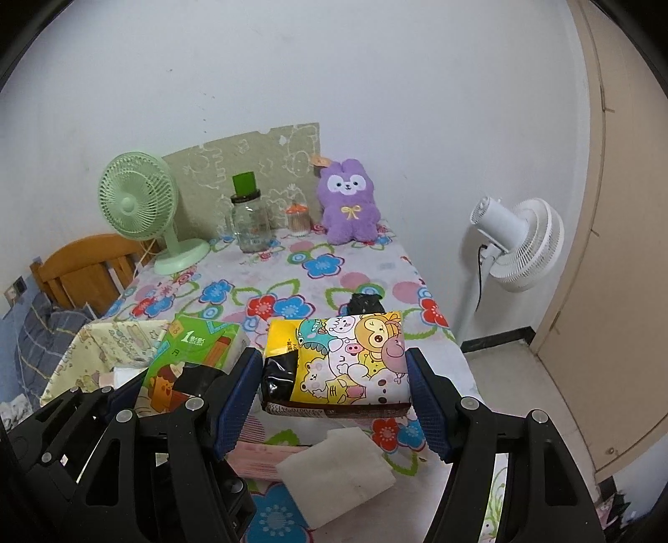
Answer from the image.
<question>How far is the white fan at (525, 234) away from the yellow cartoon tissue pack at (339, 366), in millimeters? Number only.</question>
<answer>693</answer>
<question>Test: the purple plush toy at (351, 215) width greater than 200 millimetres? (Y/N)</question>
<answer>N.</answer>
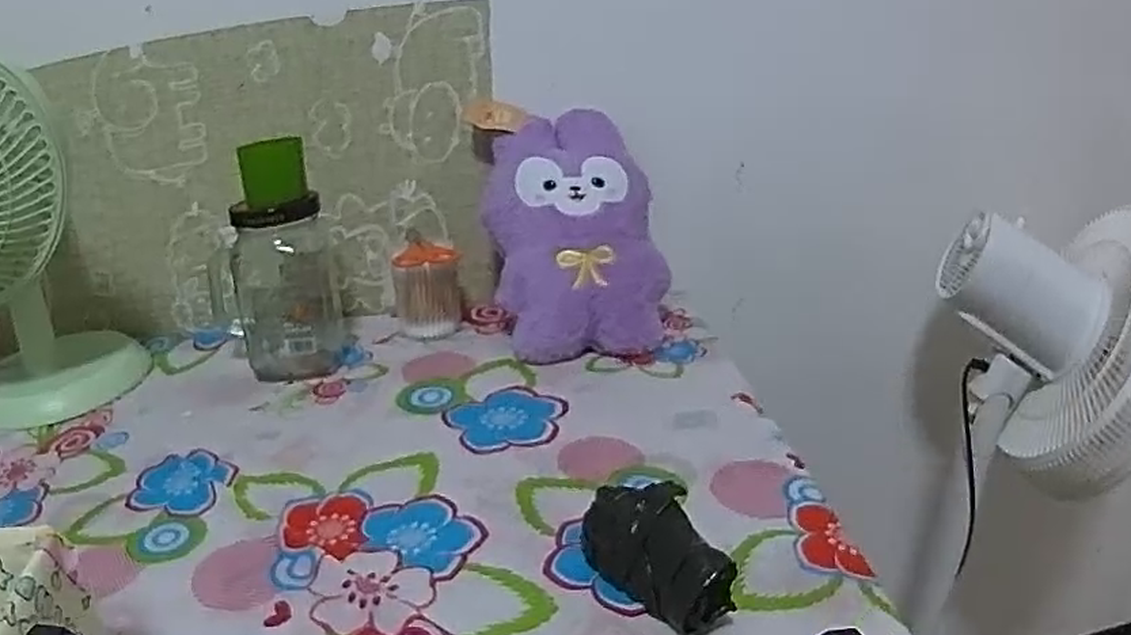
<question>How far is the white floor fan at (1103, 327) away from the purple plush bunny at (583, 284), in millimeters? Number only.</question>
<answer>480</answer>
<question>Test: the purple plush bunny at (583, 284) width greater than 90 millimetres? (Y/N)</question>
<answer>Y.</answer>
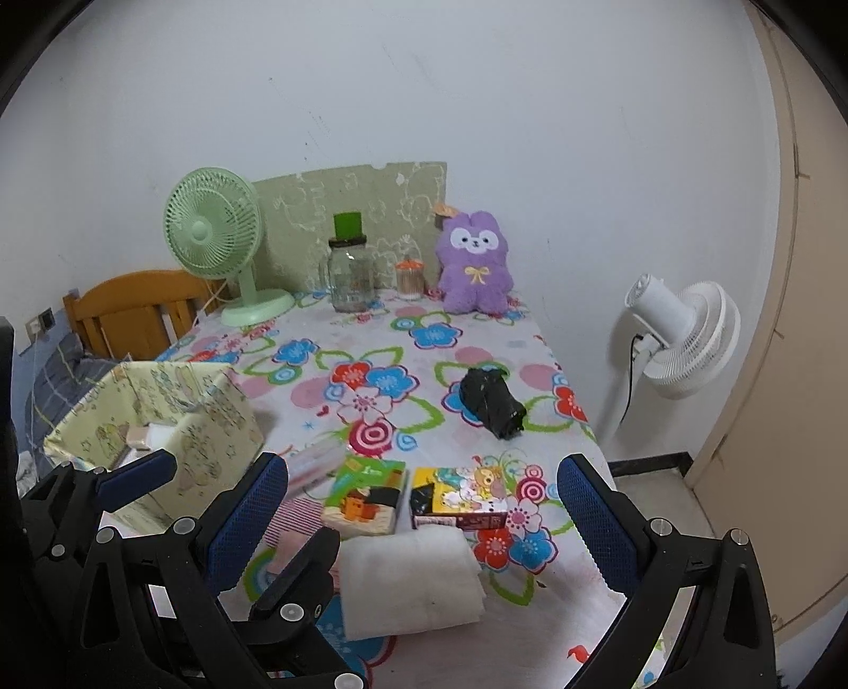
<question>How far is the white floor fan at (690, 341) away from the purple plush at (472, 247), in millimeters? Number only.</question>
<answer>493</answer>
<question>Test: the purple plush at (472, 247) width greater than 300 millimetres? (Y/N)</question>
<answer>N.</answer>
